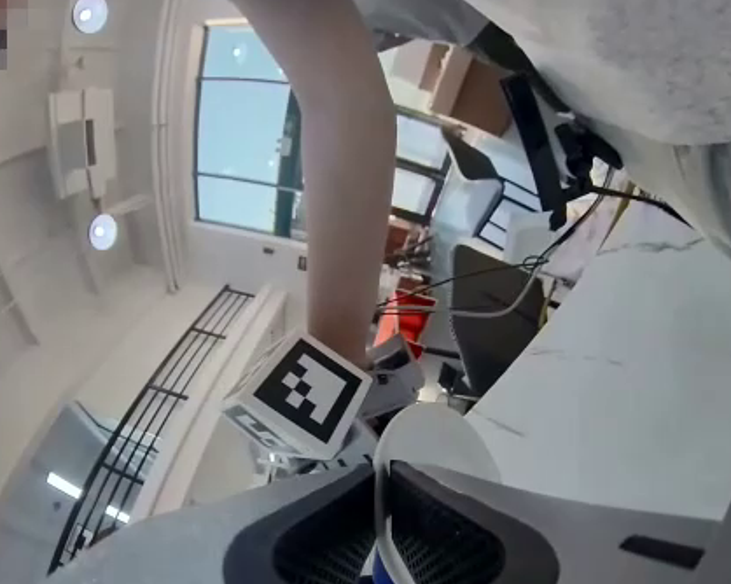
### Depth to the spot at (278, 378), please.
A) 93 mm
B) 157 mm
C) 266 mm
B)

### Depth to the spot at (210, 268), please.
A) 11172 mm
B) 5079 mm
B)

### Depth to the spot at (520, 420), please.
A) 198 mm
B) 364 mm
C) 59 mm
D) 108 mm
B)

### Depth to the spot at (254, 336), please.
A) 4084 mm
B) 2695 mm
A)

### Depth to the spot at (135, 235), please.
A) 3117 mm
B) 6653 mm
C) 4554 mm
D) 9721 mm
C)

### Depth to the spot at (558, 326), please.
A) 705 mm
B) 364 mm
B)

